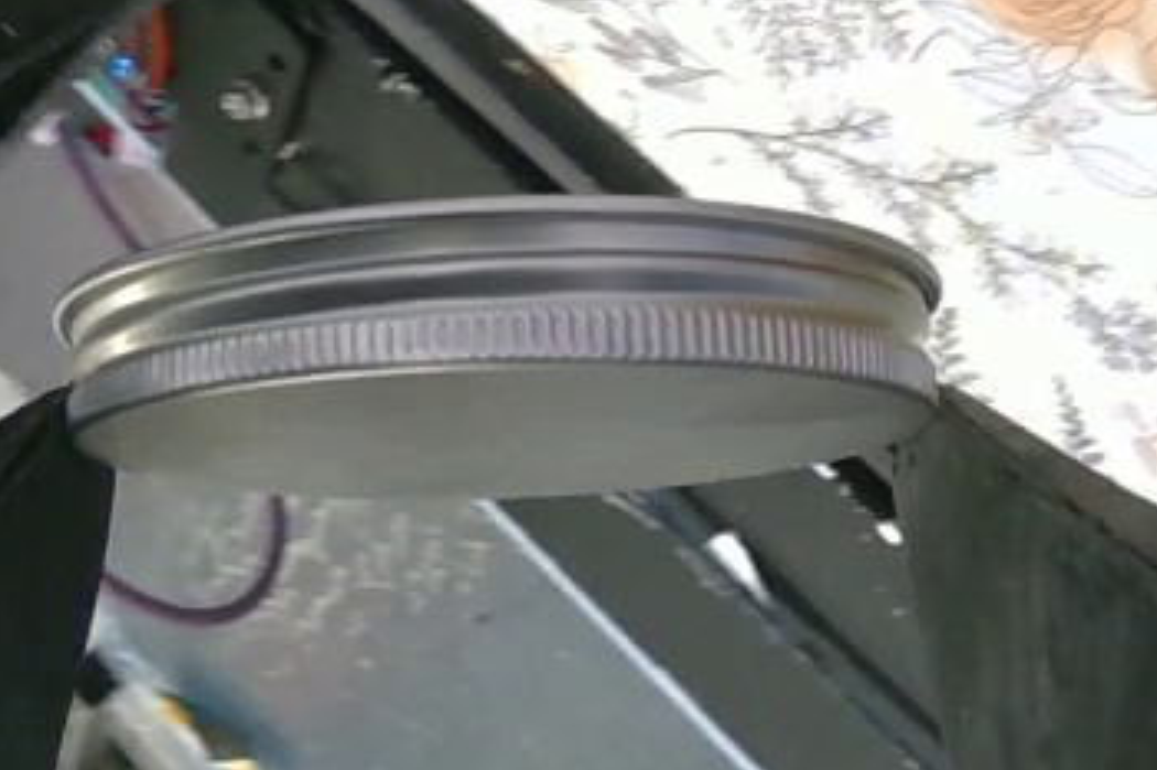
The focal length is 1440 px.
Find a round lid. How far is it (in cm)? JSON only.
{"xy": [471, 345], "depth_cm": 11.0}
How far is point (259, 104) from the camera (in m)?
0.465
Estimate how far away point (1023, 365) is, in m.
0.335
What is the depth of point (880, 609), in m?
0.400
